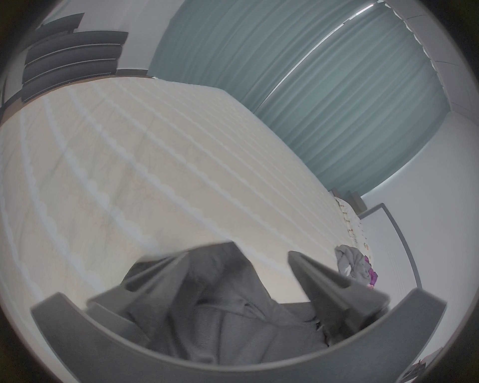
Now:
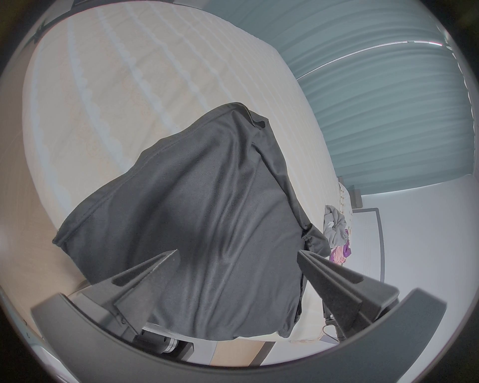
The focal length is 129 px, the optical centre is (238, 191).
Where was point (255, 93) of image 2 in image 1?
[190, 184]
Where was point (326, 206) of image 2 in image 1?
[336, 250]
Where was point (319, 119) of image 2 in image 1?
[292, 143]
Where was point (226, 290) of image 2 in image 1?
out of view
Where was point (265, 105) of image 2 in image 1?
[212, 195]
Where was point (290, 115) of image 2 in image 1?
[258, 172]
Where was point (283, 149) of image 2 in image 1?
[260, 250]
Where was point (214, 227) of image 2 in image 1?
out of view
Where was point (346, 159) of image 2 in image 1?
[332, 170]
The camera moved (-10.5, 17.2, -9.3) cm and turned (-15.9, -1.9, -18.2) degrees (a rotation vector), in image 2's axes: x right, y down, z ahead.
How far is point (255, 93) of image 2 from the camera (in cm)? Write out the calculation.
Same point in image 1: (190, 184)
Lens distortion: too large to triangulate
Depth ≈ 29.7 cm
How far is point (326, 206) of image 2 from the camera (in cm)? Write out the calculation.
Same point in image 1: (336, 250)
Lens distortion: too large to triangulate
Depth ≈ 61.3 cm
